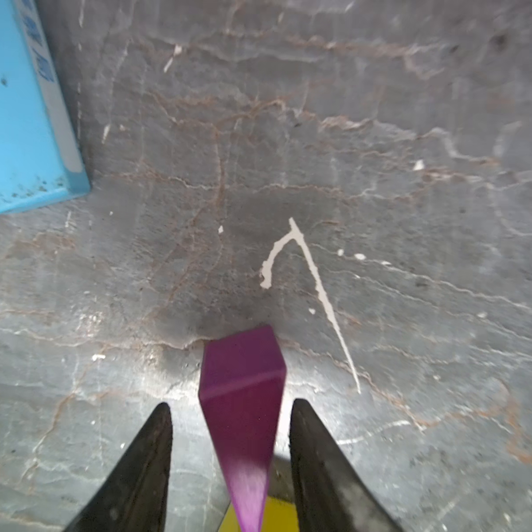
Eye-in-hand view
1. What is the fingertip distance to the yellow block at [280, 512]?
~55 millimeters
